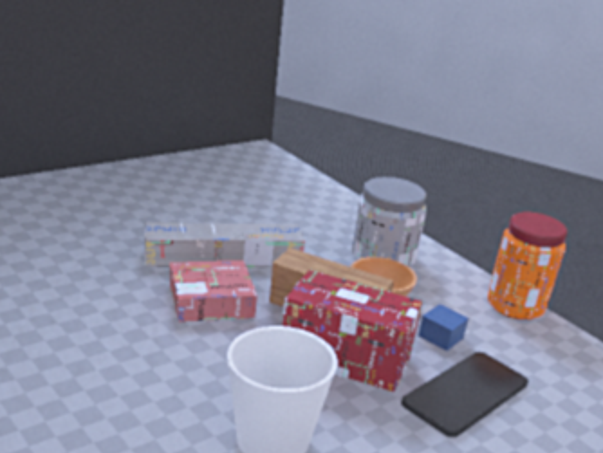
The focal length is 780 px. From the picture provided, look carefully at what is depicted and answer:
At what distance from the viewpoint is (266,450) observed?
64.5cm

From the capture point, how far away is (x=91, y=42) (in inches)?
43.70

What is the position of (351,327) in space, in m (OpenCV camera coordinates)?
(0.049, 0.099, 0.752)

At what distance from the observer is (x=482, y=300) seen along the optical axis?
950 mm

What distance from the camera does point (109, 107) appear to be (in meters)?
1.165

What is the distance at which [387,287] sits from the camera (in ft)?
2.775

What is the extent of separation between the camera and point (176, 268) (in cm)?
88.1

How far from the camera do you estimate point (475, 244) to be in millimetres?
2873

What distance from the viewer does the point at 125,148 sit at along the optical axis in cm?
120.8

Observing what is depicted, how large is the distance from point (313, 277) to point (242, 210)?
0.320m

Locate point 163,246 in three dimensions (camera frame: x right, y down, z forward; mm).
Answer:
(-162, 24, 927)

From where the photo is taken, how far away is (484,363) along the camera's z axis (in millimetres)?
812

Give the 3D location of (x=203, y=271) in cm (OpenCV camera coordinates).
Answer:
(-11.0, 5.2, 88.0)

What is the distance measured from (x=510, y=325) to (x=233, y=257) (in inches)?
13.50
